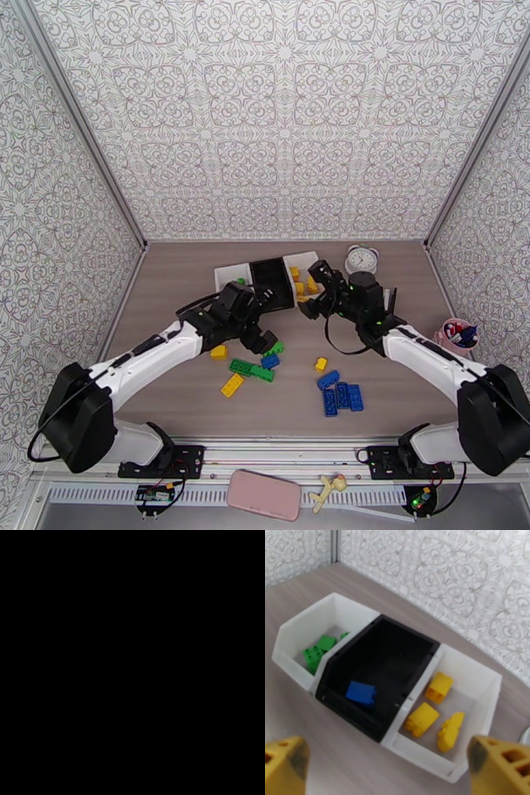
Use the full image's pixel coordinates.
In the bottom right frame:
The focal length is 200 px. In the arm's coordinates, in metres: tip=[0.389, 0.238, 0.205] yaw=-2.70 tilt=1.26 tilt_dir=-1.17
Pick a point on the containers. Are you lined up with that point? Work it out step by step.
Containers: pixel (405, 634)
Where the gripper would land if lowered vertically: (377, 787)
Error right in the image: about 0.037 m
Error up in the image: about 0.238 m
Image right, in the arm's axes = (cos(yaw), sin(yaw)) = (cos(-2.70), sin(-2.70)) = (-0.904, -0.427)
Image up, in the arm's axes = (-sin(yaw), cos(yaw)) = (0.427, -0.904)
Move = error right * image right + error up * image up = 0.037 * (-0.904, -0.427) + 0.238 * (0.427, -0.904) = (0.068, -0.231) m
Goal = tip + move = (0.389, 0.238) + (0.068, -0.231) = (0.457, 0.007) m
Length of the move = sqrt(0.068^2 + (-0.231)^2) = 0.241 m
Lined up (within 0.02 m)? 0.241 >= 0.02, so no
